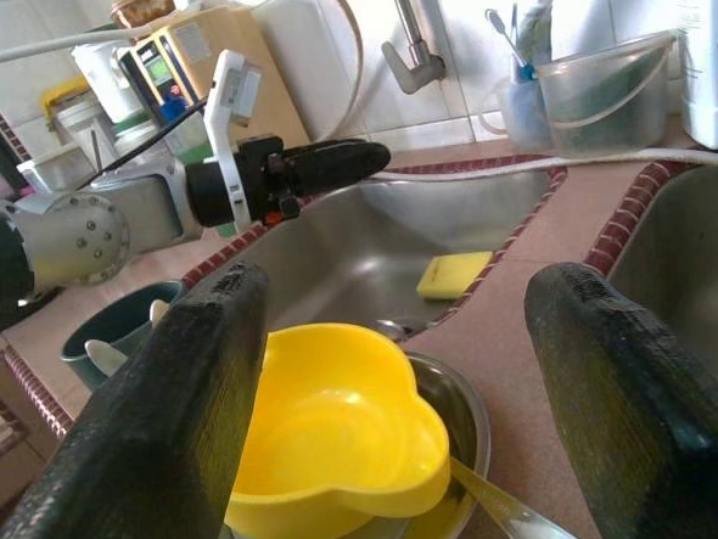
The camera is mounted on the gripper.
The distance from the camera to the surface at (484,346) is 31 cm.
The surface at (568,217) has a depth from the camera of 40 cm.
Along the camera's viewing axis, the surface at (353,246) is 78 cm out.
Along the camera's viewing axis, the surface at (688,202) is 42 cm out.
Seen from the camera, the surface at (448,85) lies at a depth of 64 cm.
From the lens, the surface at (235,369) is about 7 cm away.
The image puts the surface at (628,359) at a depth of 7 cm.
